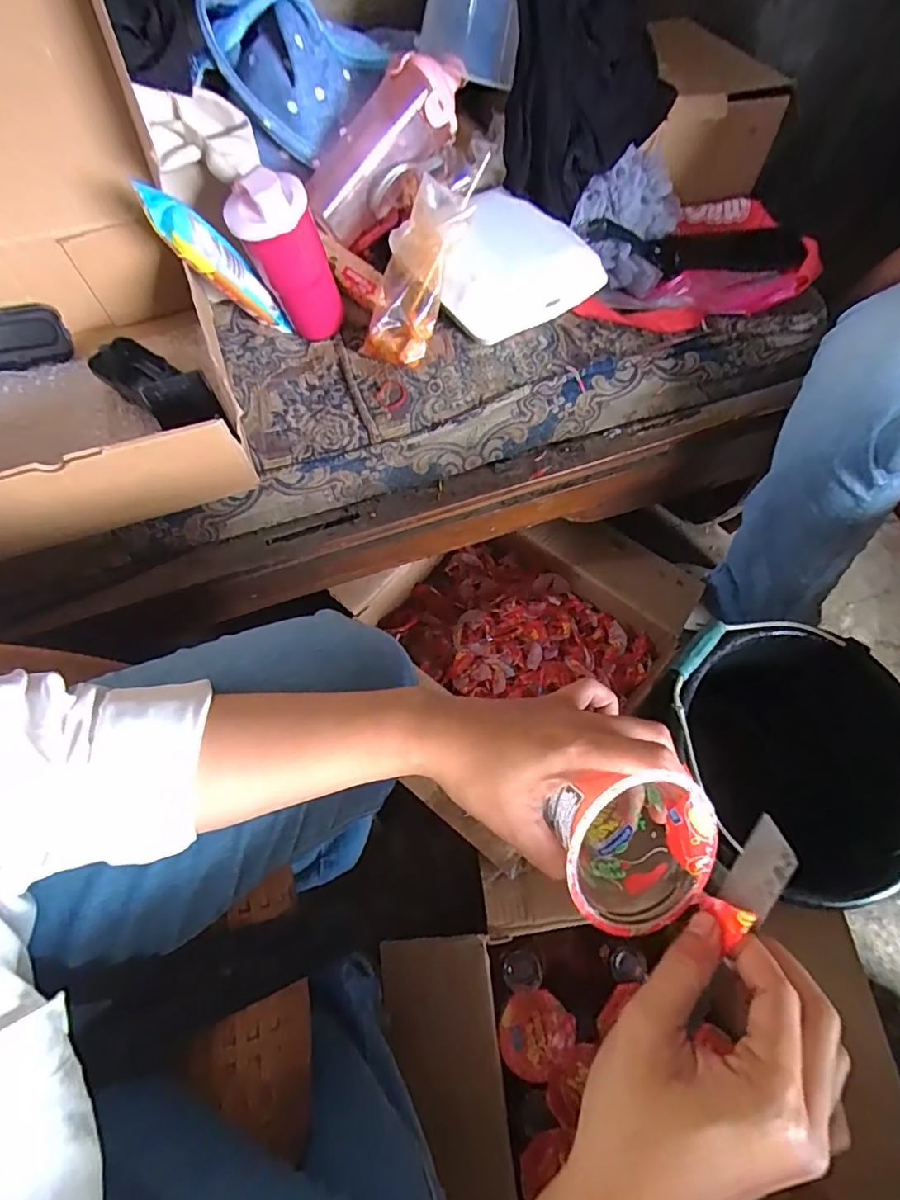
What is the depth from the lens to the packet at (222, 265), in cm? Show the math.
Opposite edges: (133, 187), (292, 327)
Real size across the view ≈ 20.3 cm
Size in the image = √((292 − 133)² + (327 − 187)²) = 212 px
Focal length ≈ 540 px
Depth = focal length × real size ÷ size in the image = 540 × 20.3 ÷ 212 = 51.7 cm
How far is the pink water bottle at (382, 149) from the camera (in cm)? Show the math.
Opposite edges: (457, 59), (325, 231)
Real size across the view ≈ 23.9 cm
Size in the image = √((457 − 325)² + (231 − 59)²) = 217 px
Depth = focal length × real size ÷ size in the image = 540 × 23.9 ÷ 217 = 59.5 cm
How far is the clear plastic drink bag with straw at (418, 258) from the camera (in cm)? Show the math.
Opposite edges: (487, 150), (416, 363)
Real size across the view ≈ 23.0 cm
Size in the image = √((487 − 416)² + (363 − 150)²) = 225 px
Depth = focal length × real size ÷ size in the image = 540 × 23.0 ÷ 225 = 55.2 cm
